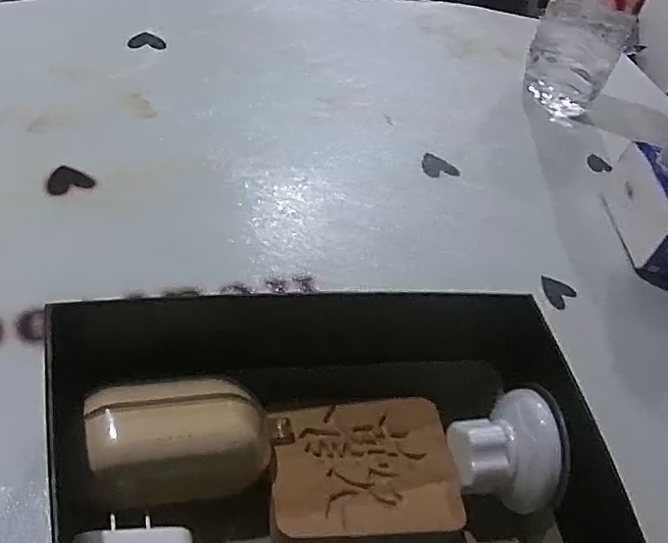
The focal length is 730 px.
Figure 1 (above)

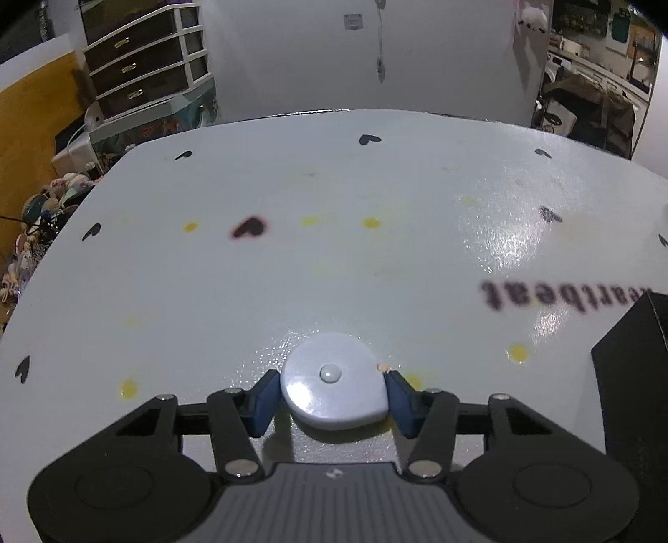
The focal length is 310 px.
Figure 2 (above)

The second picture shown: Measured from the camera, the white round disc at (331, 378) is 5.6 in away.
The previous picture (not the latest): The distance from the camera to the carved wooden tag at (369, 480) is 10.6 in.
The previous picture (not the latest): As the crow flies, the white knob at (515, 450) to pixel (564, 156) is 12.8 in.
